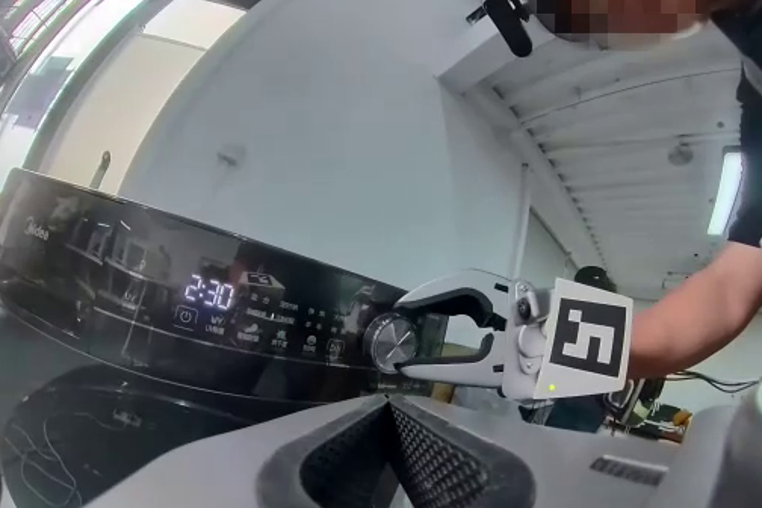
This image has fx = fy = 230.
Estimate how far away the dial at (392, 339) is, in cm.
23.0
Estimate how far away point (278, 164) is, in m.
0.855
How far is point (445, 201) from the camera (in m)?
1.332
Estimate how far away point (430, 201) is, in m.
1.270
